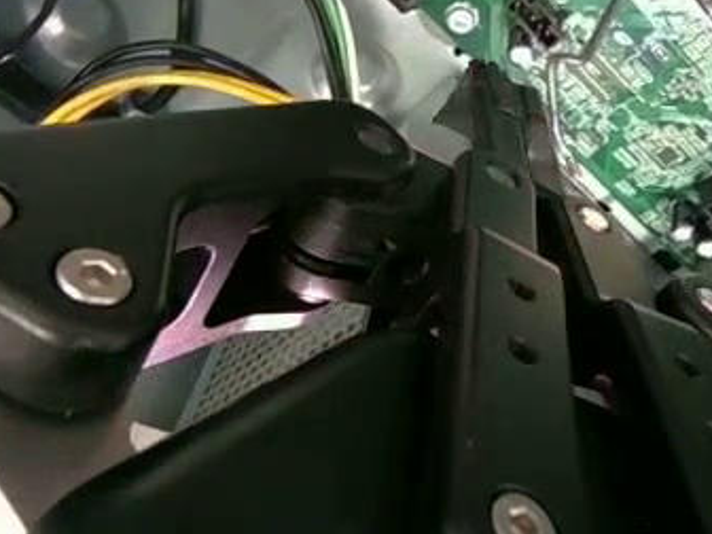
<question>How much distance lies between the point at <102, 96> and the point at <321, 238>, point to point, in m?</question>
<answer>Looks like 0.082 metres.</answer>
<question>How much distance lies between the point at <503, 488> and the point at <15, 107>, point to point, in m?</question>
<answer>Looks like 0.217 metres.</answer>
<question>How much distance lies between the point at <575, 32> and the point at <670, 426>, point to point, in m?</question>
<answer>Looks like 0.136 metres.</answer>
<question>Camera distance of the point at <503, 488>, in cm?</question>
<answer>About 6.8 centimetres.</answer>
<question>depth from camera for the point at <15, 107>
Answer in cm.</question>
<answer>24.5 centimetres, roughly.</answer>
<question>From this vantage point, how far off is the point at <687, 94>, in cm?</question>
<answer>About 20.0 centimetres from the camera.</answer>
